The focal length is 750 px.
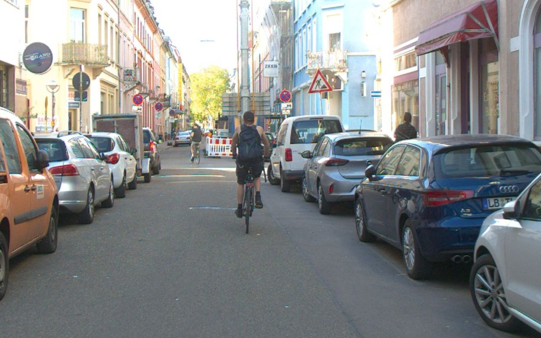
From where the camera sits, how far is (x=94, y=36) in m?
39.0

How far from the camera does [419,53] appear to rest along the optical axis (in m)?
17.9

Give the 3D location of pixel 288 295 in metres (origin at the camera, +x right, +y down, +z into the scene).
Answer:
(0.17, 1.14, 7.13)

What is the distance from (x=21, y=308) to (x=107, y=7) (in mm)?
39169

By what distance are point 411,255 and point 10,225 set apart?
4.19 meters

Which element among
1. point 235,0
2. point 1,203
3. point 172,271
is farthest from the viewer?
point 235,0

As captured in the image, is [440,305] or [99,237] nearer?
[440,305]

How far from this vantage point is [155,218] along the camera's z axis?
13181 mm

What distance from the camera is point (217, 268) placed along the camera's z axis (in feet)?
27.8

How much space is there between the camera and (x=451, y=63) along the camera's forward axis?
1830 centimetres

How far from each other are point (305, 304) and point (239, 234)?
4.48m

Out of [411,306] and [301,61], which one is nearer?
[411,306]

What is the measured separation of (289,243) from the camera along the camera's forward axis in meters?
10.4

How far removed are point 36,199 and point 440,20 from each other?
44.5 ft

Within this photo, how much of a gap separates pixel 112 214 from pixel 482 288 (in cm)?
903

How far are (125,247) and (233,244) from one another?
4.72 feet

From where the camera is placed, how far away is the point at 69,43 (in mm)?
37827

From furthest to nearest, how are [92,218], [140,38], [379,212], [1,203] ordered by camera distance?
[140,38], [92,218], [379,212], [1,203]

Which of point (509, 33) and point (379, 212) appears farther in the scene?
point (509, 33)

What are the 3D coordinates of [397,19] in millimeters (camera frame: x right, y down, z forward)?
(3932, -4444, 23307)

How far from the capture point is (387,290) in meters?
7.38

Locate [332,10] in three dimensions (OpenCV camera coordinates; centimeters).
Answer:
(328, -797, 3930)

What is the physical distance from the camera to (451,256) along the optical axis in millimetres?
7484
